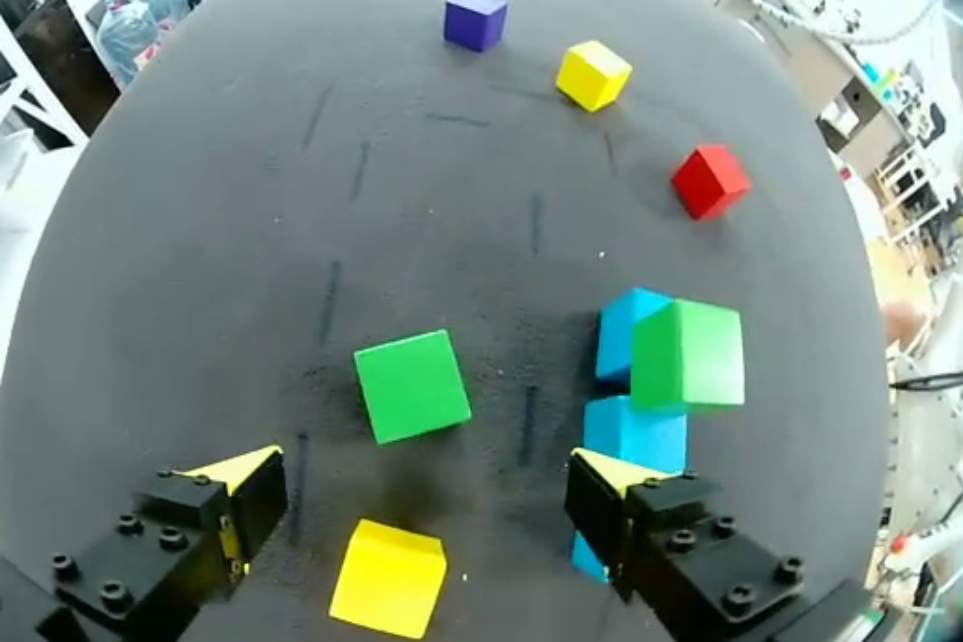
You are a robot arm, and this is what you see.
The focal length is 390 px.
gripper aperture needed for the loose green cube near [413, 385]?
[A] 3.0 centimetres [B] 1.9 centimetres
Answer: A
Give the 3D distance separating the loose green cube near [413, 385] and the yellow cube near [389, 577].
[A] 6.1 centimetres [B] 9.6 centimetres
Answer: A
